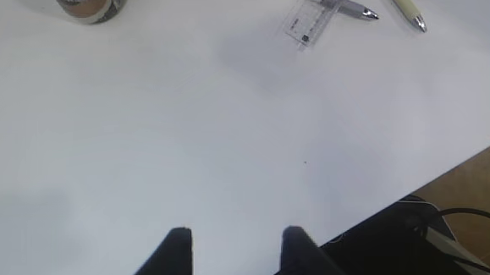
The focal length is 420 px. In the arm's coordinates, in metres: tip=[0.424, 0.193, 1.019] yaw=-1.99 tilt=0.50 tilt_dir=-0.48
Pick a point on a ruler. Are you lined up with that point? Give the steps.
Ruler: at (306, 25)
Spot straight below the gripper: (222, 220)
Offset right in the image ≈ 0.076 m
Offset up in the image ≈ 0.178 m
Image right, in the arm's axes = (cos(yaw), sin(yaw)) = (cos(-1.99), sin(-1.99)) = (-0.407, -0.913)
Image up, in the arm's axes = (-sin(yaw), cos(yaw)) = (0.913, -0.407)
Move = offset right · image right + offset up · image up = 0.076 · (-0.407, -0.913) + 0.178 · (0.913, -0.407) = (0.132, -0.142) m
New position = tip + move = (0.424, 0.193) + (0.132, -0.142) = (0.556, 0.051) m
Distance to move = √(0.132² + (-0.142)²) = 0.194 m
Lined up (within 0.02 m)? 0.194 ≥ 0.02, so no
